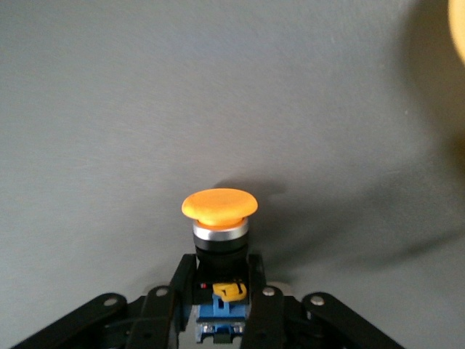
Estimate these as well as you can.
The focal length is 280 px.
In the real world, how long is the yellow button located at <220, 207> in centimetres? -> 3.8 centimetres
